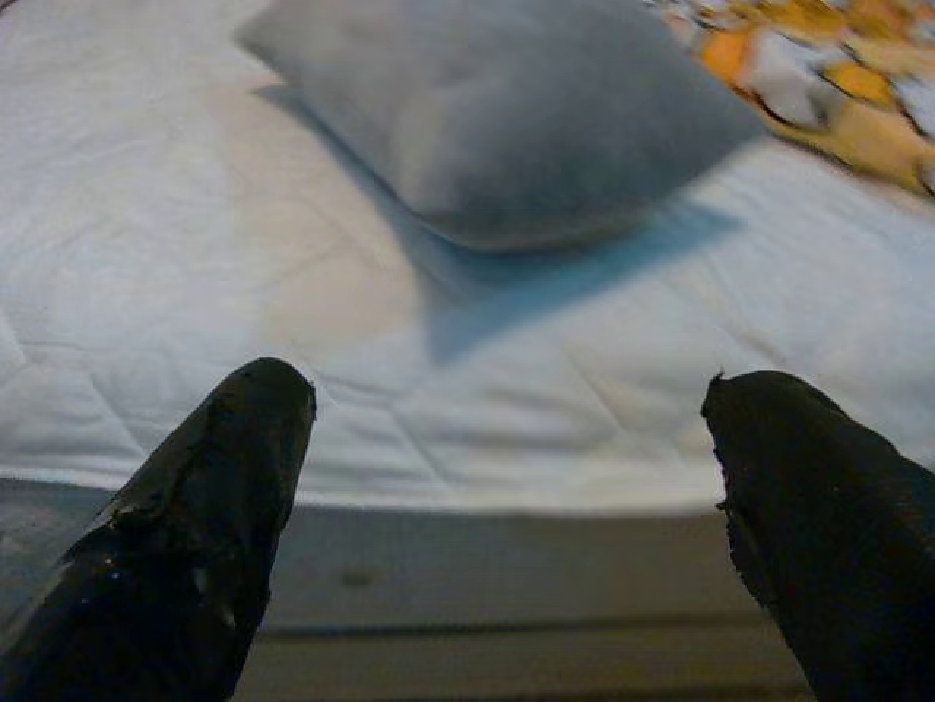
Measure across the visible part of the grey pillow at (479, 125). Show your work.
True span ≈ 31.3 cm
Endpoints: (326, 125), (758, 125)
Apparent span = 758 - 326 = 432 px
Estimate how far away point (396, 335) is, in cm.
37.6
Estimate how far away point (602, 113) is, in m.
0.323
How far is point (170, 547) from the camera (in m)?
0.060
